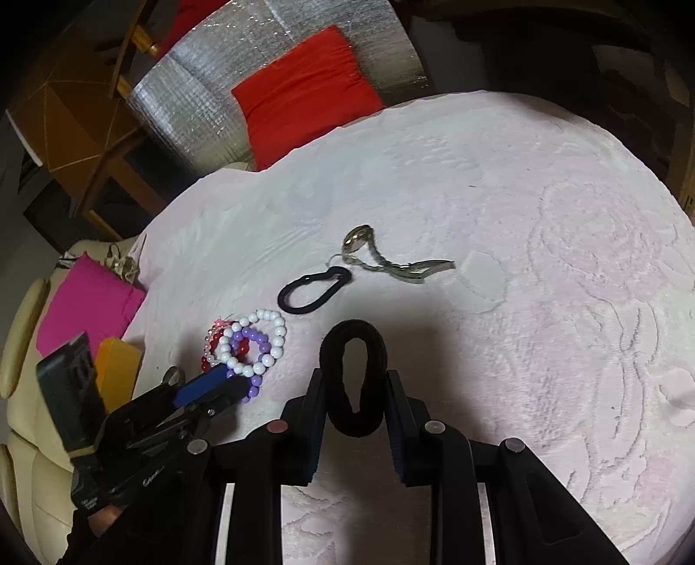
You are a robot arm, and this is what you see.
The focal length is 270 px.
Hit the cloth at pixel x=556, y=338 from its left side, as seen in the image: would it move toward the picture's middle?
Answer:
no
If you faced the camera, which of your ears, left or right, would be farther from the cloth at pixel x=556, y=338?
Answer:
right
